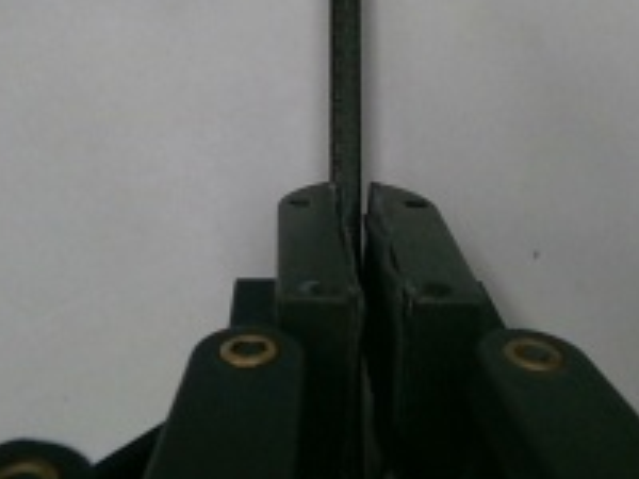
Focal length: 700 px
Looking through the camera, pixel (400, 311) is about 7 cm away.
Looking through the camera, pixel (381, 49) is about 13 cm away.
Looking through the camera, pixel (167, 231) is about 12 cm away.
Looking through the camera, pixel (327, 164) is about 12 cm away.
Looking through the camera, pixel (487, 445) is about 7 cm away.
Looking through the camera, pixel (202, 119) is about 12 cm away.
